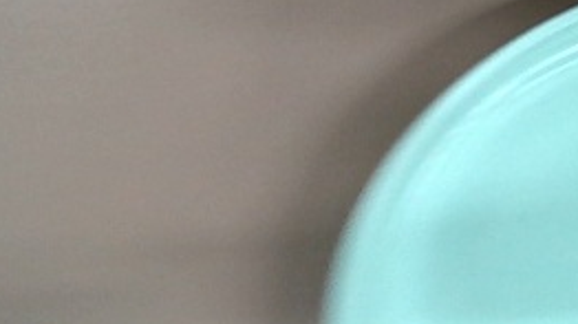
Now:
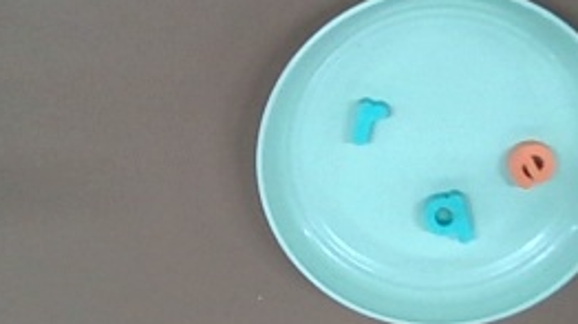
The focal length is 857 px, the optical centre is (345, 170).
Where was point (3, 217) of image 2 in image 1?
out of view
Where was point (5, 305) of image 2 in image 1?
out of view
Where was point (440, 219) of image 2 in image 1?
out of view
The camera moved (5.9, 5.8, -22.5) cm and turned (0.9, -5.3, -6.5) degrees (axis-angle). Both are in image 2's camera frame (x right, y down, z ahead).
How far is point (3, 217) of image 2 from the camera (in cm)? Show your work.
Match in image 1: out of view, so can't triangulate
Depth by eye ≈ 51.2 cm
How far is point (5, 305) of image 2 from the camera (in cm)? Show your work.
Match in image 1: out of view, so can't triangulate
Depth by eye ≈ 53.6 cm
